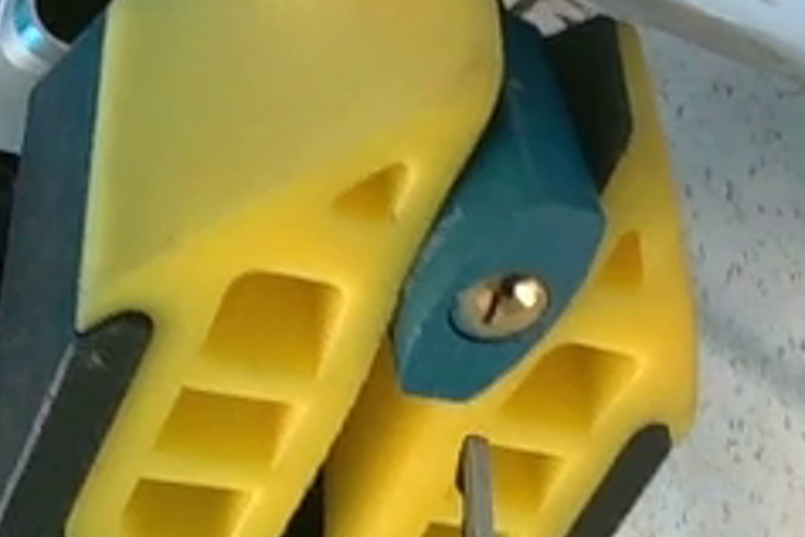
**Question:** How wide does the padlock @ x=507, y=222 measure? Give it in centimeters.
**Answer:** 1.2

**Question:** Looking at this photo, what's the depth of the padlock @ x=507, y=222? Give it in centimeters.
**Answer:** 10.3

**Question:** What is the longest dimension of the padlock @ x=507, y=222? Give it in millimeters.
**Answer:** 28

